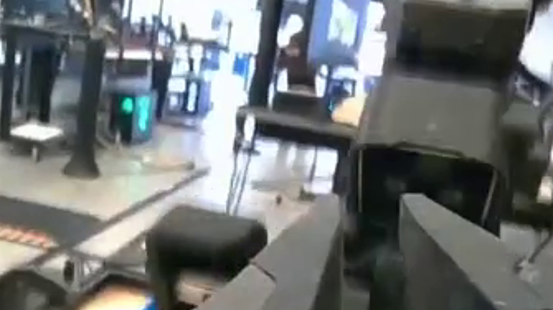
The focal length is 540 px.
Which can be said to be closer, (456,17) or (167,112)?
(456,17)

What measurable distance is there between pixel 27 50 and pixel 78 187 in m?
1.24

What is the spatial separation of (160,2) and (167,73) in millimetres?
641

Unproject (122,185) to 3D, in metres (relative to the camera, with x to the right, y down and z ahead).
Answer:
(-1.030, 0.203, 3.727)

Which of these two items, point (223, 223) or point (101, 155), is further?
point (101, 155)

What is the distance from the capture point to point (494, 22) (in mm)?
200

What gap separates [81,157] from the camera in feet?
12.65

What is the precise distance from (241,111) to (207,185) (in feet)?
9.24

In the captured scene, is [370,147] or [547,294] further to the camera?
[370,147]

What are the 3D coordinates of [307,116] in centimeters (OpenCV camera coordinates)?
(7.4, -8.9, 122.4)

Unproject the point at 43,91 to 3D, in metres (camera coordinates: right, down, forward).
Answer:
(-1.831, -0.507, 4.367)

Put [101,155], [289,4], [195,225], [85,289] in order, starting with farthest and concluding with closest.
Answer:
[101,155], [289,4], [85,289], [195,225]

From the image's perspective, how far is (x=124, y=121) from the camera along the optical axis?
4725 millimetres

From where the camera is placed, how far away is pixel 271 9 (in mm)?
1241

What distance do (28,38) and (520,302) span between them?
4476mm

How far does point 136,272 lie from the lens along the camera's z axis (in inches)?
24.79

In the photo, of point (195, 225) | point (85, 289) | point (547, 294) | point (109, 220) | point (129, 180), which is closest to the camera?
point (547, 294)

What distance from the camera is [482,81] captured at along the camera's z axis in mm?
213

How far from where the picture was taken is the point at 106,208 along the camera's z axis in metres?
3.29

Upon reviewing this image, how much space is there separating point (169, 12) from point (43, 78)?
125.5cm

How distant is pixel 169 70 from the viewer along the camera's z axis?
5.00 metres

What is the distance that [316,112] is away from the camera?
1225mm

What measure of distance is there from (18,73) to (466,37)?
4612mm
